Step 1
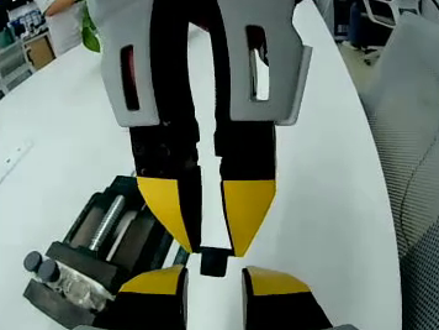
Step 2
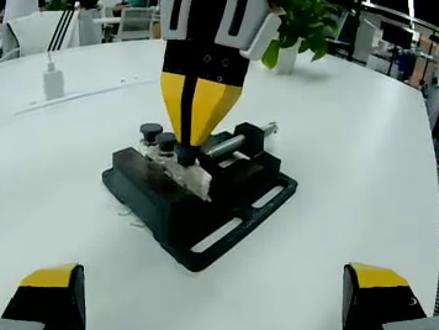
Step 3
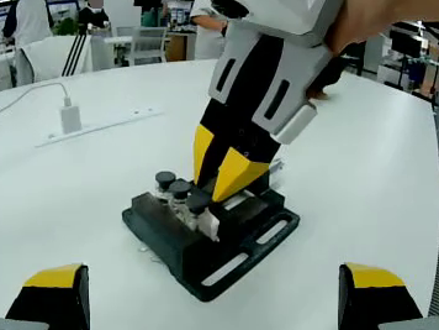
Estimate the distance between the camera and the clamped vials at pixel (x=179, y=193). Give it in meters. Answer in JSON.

{"value_m": 0.217}

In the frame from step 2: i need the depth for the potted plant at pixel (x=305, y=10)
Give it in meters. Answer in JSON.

{"value_m": 0.625}

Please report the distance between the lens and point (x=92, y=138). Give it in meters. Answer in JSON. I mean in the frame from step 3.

{"value_m": 0.428}

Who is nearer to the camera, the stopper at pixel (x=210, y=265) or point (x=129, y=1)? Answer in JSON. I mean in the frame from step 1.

{"value": "point (x=129, y=1)"}

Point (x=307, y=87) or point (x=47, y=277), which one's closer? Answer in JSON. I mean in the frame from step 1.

{"value": "point (x=47, y=277)"}

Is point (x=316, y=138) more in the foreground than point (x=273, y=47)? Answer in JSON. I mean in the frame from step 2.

{"value": true}

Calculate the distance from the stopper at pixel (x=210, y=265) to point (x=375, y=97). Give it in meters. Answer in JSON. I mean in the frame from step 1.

{"value_m": 0.347}

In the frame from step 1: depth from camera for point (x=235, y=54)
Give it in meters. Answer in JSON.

{"value_m": 0.085}

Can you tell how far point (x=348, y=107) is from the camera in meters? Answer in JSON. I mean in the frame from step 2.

{"value_m": 0.568}

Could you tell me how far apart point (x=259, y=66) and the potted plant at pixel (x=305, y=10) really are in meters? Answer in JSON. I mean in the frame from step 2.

{"value_m": 0.251}

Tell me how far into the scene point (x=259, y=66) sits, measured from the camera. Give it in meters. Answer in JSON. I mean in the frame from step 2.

{"value_m": 0.820}

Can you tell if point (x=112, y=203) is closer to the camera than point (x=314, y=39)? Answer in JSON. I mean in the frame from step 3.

{"value": false}

